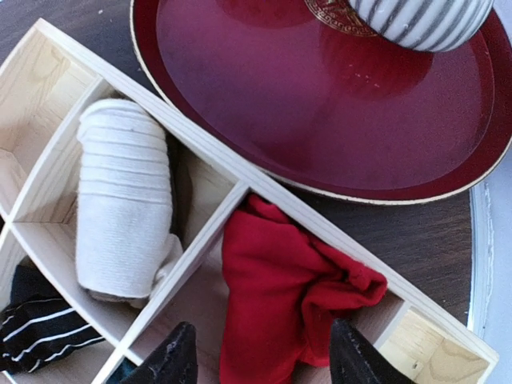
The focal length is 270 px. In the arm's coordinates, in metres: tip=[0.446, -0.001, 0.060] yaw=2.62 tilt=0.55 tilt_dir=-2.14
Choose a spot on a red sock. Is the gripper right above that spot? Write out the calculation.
Red sock: at (290, 283)
Going straight down, the gripper lands at: (263, 329)
Offset right in the picture ≈ 0.011 m
Offset up in the picture ≈ 0.020 m
Picture right, in the arm's axes = (cos(yaw), sin(yaw)) = (cos(2.62), sin(2.62)) = (-0.867, 0.498)
Picture up, in the arm's axes = (-sin(yaw), cos(yaw)) = (-0.498, -0.867)
Move = offset right · picture right + offset up · picture up = 0.011 · (-0.867, 0.498) + 0.020 · (-0.498, -0.867) = (-0.019, -0.012) m
Goal = tip + move = (0.446, -0.001) + (-0.019, -0.012) = (0.427, -0.013) m
Length of the move = √((-0.019)² + (-0.012)²) = 0.022 m
Lined up (within 0.02 m)? 0.022 ≥ 0.02, so no
